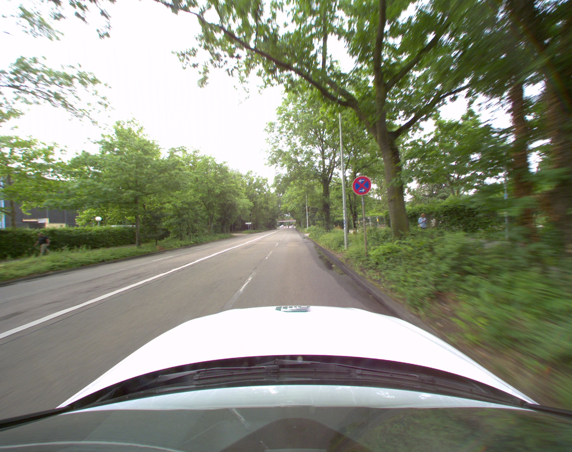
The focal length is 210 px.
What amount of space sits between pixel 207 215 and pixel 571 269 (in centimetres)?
3094

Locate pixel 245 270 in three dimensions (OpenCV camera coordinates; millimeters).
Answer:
(-1492, 1519, 7156)

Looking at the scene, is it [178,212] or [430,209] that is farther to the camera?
[178,212]

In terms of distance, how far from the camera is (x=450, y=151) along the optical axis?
373cm

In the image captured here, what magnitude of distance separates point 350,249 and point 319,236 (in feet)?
30.7

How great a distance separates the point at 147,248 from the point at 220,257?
9.41 meters

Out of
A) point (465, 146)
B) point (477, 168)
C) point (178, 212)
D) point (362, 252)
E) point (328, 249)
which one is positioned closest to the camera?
point (477, 168)

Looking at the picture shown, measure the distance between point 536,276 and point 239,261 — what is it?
26.7ft

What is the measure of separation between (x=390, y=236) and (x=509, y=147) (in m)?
4.25

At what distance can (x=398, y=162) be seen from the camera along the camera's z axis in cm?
669

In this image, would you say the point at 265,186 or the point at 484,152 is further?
the point at 265,186

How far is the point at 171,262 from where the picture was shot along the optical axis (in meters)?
9.64

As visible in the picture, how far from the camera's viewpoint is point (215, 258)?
10127 millimetres

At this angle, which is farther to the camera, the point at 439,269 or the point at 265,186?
the point at 265,186

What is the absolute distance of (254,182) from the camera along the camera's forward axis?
57.7 m

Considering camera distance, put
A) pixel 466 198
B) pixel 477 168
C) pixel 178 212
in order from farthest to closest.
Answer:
pixel 178 212 → pixel 466 198 → pixel 477 168

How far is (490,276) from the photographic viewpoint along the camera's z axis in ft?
10.9

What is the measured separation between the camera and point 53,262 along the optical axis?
974cm

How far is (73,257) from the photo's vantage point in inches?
418

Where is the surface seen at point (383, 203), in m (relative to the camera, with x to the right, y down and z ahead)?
(16.48, -3.74, 37.62)

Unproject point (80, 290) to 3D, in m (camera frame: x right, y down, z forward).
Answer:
(-5.38, 1.66, 5.50)

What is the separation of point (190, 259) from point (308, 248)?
22.2ft

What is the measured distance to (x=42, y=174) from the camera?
16920 millimetres
